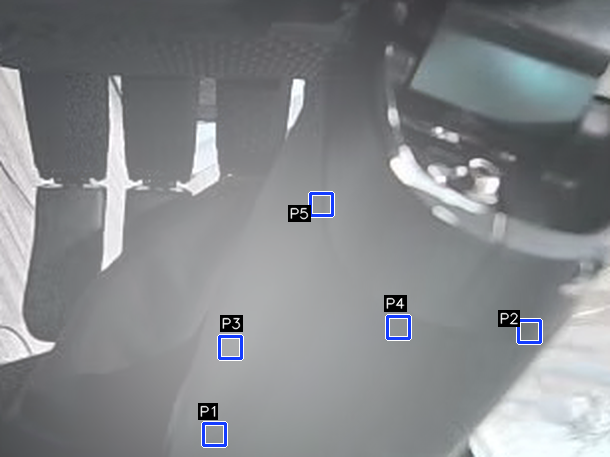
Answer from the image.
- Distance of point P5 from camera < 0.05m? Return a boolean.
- false
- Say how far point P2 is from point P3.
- 0.033m
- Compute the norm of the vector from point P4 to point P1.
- 0.030m
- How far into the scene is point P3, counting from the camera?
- 0.073m
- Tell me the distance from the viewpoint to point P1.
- 0.076m
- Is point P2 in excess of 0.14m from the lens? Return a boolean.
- false
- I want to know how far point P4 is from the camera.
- 0.062m
